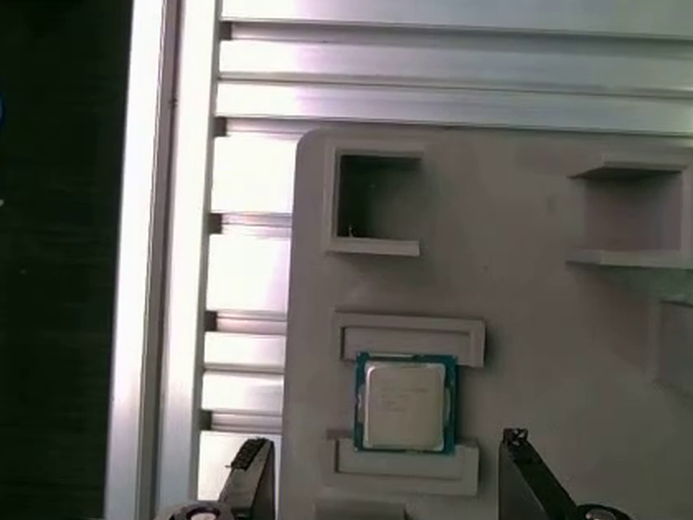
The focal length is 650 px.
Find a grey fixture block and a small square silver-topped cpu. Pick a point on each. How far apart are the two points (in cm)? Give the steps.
Grey fixture block: at (457, 337), depth ≈ 24.6 cm
Small square silver-topped cpu: at (403, 390), depth ≈ 24.2 cm
Gap in the image plane ≈ 2.8 cm
Depth gap = 24.6 - 24.2 = 0.4 cm
Total distance = √(gap in the image plane² + depth gap²) = √(2.8² + 0.4²) = 2.8 cm
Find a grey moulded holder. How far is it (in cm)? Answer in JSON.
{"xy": [373, 179], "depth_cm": 26.0}
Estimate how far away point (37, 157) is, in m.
1.136
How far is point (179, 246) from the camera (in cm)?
26.8
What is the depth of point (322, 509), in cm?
25.2
